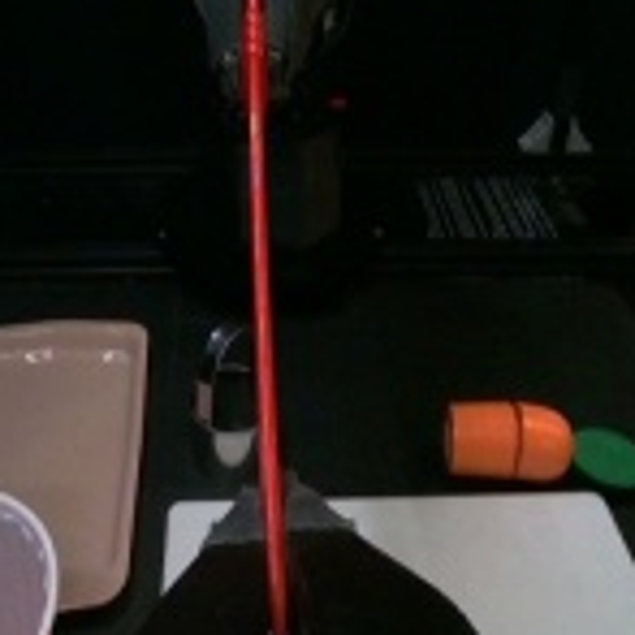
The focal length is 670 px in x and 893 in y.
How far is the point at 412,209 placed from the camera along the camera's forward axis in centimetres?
73.7

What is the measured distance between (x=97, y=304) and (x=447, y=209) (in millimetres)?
377

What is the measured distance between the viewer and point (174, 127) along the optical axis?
86.6 cm

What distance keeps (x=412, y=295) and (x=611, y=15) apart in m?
0.411

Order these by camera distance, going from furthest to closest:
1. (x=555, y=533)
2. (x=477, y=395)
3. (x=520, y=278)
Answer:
(x=520, y=278)
(x=477, y=395)
(x=555, y=533)

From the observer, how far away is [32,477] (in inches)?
16.30

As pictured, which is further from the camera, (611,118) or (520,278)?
(611,118)

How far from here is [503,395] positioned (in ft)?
1.675

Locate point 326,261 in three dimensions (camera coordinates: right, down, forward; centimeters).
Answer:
(0.7, -3.7, 61.9)

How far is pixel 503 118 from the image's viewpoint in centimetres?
90.3

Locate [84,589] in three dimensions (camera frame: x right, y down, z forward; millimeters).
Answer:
(-131, 114, 354)

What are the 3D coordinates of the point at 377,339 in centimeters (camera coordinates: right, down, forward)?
(4.8, 1.4, 55.2)

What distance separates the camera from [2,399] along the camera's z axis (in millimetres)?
469

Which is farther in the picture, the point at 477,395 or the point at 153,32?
the point at 153,32

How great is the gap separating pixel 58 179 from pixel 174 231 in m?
0.209

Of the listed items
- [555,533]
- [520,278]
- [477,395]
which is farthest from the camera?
[520,278]

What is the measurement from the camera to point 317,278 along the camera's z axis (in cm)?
59.3

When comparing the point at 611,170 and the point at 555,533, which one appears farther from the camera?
the point at 611,170

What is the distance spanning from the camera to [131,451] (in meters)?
0.432

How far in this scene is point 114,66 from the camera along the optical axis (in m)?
0.833

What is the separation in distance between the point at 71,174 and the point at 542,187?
538 millimetres

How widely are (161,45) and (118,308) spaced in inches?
13.76

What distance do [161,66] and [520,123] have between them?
1.492 ft
